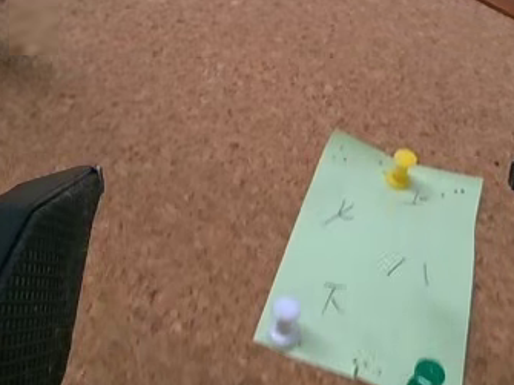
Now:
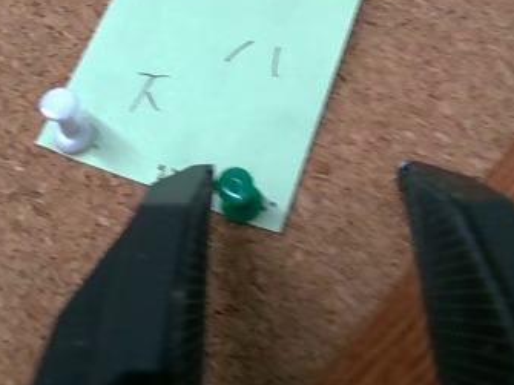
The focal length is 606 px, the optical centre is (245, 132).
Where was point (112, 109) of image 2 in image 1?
[308, 313]
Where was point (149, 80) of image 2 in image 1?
[332, 290]
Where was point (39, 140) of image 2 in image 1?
[255, 338]
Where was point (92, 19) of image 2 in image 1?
[278, 240]
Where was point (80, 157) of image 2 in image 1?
[289, 352]
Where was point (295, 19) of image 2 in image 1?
[432, 239]
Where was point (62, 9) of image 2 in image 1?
[253, 232]
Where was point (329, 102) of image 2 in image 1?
[472, 306]
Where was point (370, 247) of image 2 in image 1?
out of view
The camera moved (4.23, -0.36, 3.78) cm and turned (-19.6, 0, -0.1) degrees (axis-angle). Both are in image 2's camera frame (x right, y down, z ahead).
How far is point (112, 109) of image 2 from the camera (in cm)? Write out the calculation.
Match in image 1: (308, 313)
Lens distortion: small
Corrected for the turn = (308, 313) rotated by (19.6, 0, 0.1) degrees = (305, 101)
Parallax in x = 305 - 112 = 193 px
Pixels from centre = 305 - 245 = 60 px
Depth = (focal length * move right - pixels from centre * move ahead) / parallax = (606 * 4.23 - 60 * 3.78) / 193 = (2563.38 - 226.8) / 193 = 2336.58 / 193 = 12.1 cm
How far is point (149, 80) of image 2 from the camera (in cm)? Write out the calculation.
Match in image 1: (332, 290)
Lens distortion: small
Corrected for the turn = (332, 290) rotated by (19.6, 0, 0.1) degrees = (329, 79)
Parallax in x = 329 - 149 = 180 px
Pixels from centre = 329 - 245 = 84 px
Depth = (focal length * move right - pixels from centre * move ahead) / parallax = (606 * 4.23 - 84 * 3.78) / 180 = (2563.38 - 317.52) / 180 = 2245.86 / 180 = 12.5 cm
